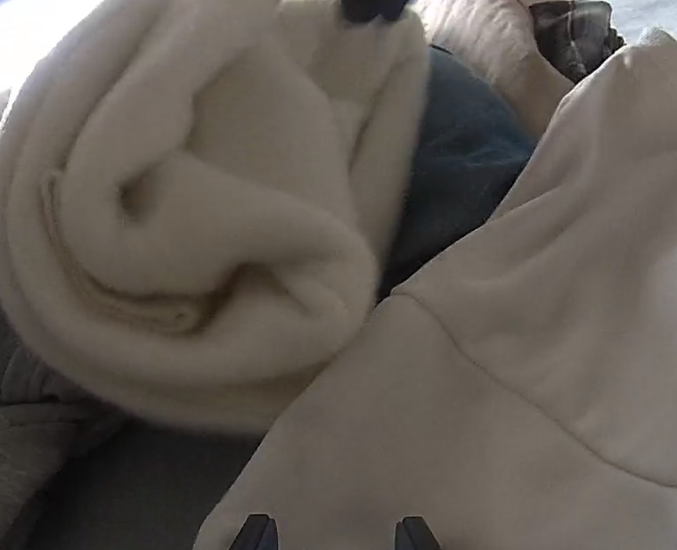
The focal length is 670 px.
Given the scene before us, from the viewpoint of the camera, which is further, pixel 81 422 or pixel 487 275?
pixel 81 422

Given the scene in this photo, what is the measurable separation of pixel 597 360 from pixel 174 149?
0.149m

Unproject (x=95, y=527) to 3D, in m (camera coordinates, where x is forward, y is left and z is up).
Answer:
(0.207, 0.084, -0.085)

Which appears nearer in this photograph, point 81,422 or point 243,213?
point 243,213

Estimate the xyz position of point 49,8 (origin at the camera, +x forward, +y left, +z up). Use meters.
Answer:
(1.874, 0.902, 0.877)

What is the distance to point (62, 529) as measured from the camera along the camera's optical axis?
0.212 metres

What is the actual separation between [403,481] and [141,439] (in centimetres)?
12.7

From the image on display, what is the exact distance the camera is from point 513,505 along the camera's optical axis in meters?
0.140

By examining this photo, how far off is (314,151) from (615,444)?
0.476ft

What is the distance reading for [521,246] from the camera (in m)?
0.215

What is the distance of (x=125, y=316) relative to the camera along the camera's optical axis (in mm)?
197

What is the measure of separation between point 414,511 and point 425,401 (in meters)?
0.035

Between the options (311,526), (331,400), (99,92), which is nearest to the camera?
(311,526)

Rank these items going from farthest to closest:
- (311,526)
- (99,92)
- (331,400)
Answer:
(99,92) → (331,400) → (311,526)

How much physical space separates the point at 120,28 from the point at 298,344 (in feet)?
0.458

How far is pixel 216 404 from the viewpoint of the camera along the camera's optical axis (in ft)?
0.637

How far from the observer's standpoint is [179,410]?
0.645 ft

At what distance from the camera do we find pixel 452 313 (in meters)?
0.195

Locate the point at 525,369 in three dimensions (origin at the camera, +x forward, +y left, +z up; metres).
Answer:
(0.172, -0.050, -0.024)

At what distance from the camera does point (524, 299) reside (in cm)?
18.9

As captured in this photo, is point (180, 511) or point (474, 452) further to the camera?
point (180, 511)

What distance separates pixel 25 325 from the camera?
7.83 inches

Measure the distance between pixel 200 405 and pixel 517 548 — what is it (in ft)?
0.344
